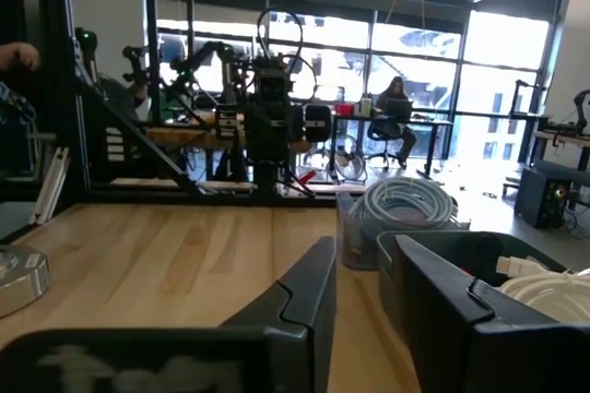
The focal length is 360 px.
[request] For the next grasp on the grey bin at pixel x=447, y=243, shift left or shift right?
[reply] Right.
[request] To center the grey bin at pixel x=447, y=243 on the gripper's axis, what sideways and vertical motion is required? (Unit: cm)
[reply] 13.2 cm right, 17.2 cm down.
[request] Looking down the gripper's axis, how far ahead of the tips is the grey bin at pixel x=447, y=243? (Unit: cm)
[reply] Approximately 32.5 cm.
